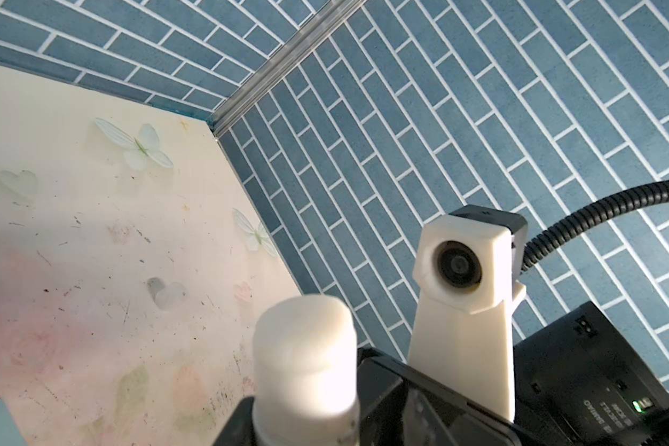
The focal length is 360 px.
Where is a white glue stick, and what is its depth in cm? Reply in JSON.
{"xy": [317, 315], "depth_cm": 7.5}
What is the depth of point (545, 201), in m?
0.599
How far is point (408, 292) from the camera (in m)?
0.680
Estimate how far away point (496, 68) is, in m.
0.619
